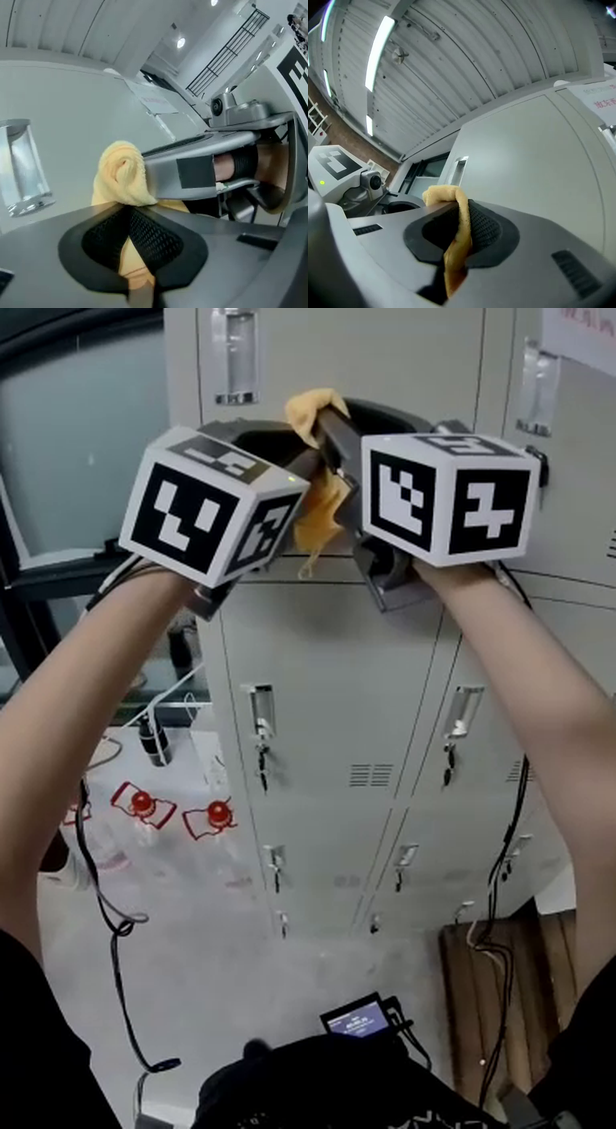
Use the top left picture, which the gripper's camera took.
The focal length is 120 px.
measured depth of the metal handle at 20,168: 7.4 cm
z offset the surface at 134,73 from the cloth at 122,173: 129.2 cm
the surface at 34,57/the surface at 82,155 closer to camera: the surface at 82,155
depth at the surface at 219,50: 462.6 cm
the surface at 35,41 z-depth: 45.9 cm
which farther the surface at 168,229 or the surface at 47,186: the surface at 47,186
